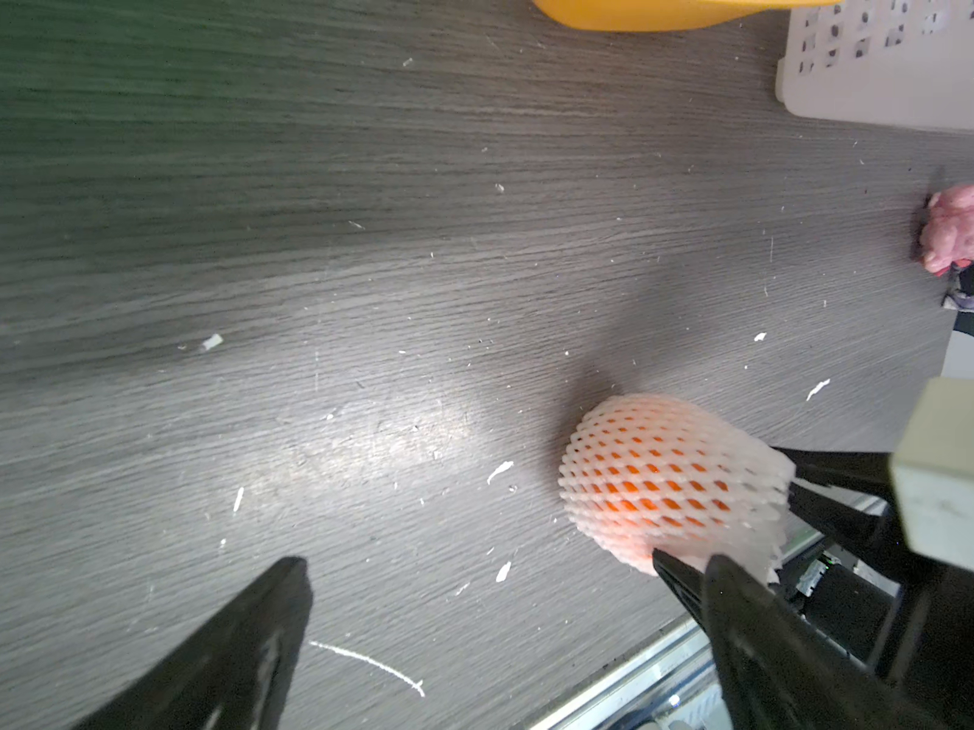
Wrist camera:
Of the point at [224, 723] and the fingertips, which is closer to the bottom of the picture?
the point at [224, 723]
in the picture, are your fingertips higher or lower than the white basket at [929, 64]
lower
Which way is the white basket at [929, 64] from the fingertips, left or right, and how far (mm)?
right: 177 millimeters
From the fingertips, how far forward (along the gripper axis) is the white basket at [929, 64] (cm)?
13.5 centimeters
